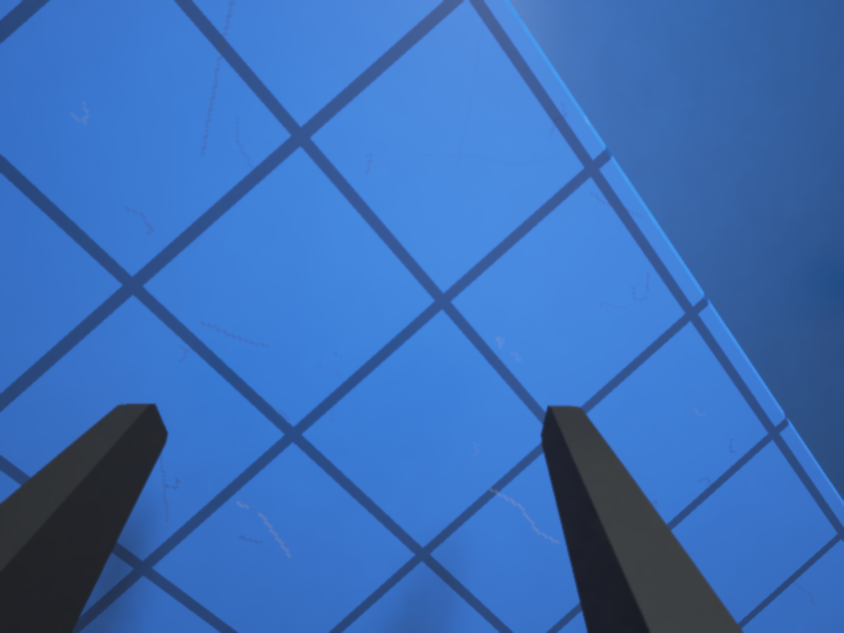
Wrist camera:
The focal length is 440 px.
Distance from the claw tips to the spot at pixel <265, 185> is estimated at 5.8 cm.
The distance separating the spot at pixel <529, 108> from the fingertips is 8.6 cm.
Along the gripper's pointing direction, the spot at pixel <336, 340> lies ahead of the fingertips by 2.6 cm.
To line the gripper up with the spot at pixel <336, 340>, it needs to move 0.7 cm to the left.
